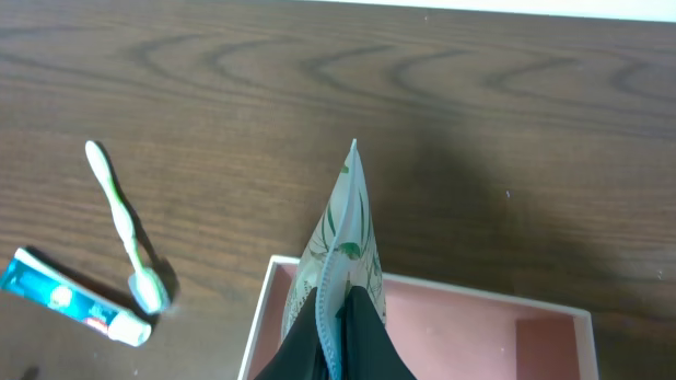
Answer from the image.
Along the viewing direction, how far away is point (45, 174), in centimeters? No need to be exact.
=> 34 cm
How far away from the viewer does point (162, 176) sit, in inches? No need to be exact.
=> 13 in
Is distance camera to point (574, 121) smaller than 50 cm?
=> yes
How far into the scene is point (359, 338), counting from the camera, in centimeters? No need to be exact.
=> 7 cm
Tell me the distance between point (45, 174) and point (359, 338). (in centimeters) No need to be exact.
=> 40 cm
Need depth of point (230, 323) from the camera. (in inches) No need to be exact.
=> 11 in
